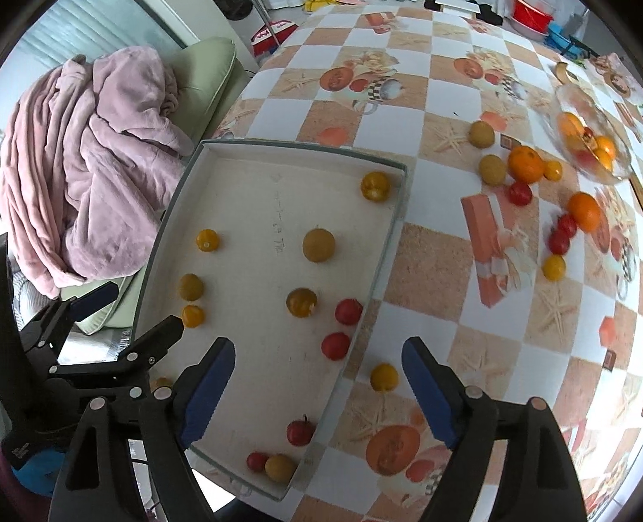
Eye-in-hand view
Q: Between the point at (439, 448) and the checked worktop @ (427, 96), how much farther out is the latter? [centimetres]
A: Around 7.1 cm deeper.
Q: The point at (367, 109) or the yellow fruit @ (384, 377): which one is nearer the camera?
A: the yellow fruit @ (384, 377)
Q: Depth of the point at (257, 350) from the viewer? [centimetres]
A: Estimated at 20.1 cm.
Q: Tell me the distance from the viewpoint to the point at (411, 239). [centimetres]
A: The camera is 19.4 cm from the point at (411, 239).
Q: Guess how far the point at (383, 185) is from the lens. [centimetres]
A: Depth: 18.5 cm.
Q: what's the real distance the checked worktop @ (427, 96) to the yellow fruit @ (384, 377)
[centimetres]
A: 28.0 cm
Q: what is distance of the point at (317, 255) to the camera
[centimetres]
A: Estimated at 18.8 cm.
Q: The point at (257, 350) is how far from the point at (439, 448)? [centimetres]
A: About 17.7 cm apart.
